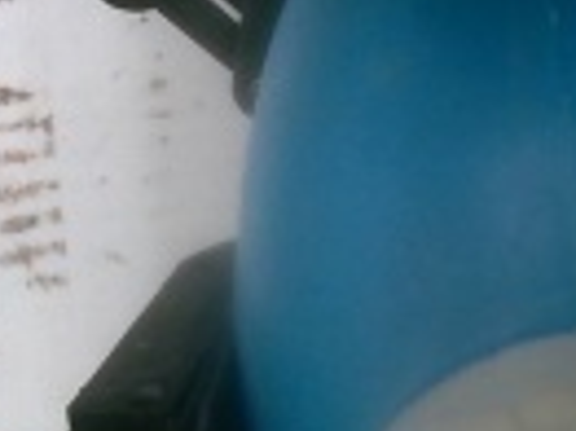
Taking depth into account, the point at (490, 129) and the point at (358, 354) are 2 cm apart.
The vector from the point at (384, 367) to the point at (125, 371) has a length of 2 cm.
The camera is separated from the point at (257, 239) by 8 cm.
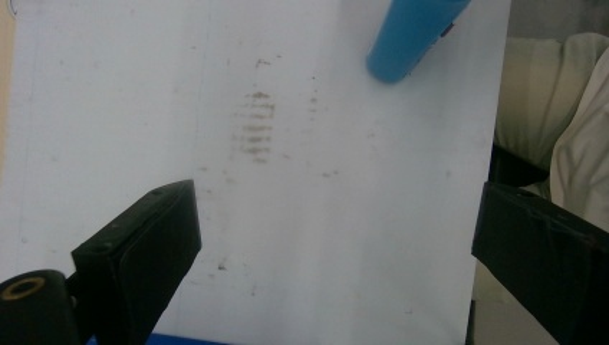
Taking depth into account, the point at (424, 246) and the point at (428, 216) are 3 cm apart.
The vector from the point at (148, 240) to the point at (289, 122) has a length of 26 cm.
The camera is separated from the point at (283, 220) by 32 cm.
